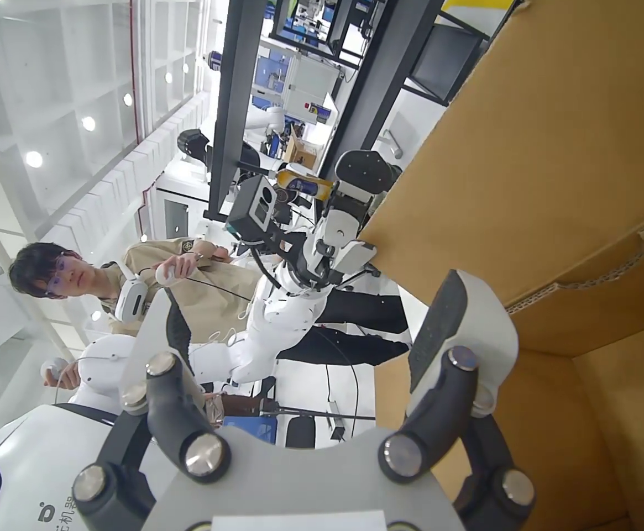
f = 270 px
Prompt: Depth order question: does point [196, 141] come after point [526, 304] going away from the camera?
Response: yes

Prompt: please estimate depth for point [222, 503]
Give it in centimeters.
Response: about 5.5cm

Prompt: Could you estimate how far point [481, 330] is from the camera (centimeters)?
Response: about 7.7cm

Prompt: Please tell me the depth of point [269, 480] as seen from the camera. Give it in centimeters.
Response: about 5.7cm

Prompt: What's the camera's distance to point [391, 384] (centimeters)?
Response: about 30.2cm

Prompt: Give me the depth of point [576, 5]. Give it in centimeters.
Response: about 9.5cm

